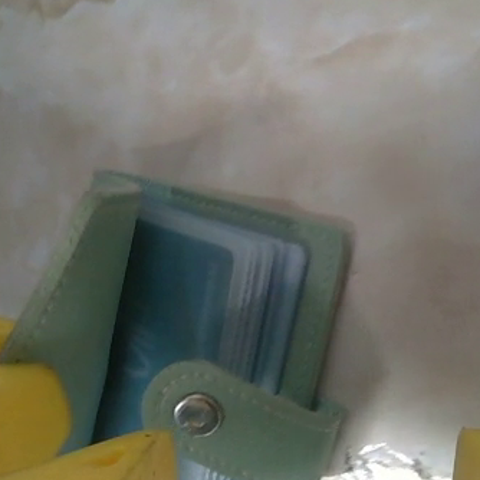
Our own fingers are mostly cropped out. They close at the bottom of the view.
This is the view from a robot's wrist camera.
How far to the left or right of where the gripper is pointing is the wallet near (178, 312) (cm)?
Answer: left by 4 cm
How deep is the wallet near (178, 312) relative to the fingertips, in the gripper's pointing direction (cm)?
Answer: 6 cm
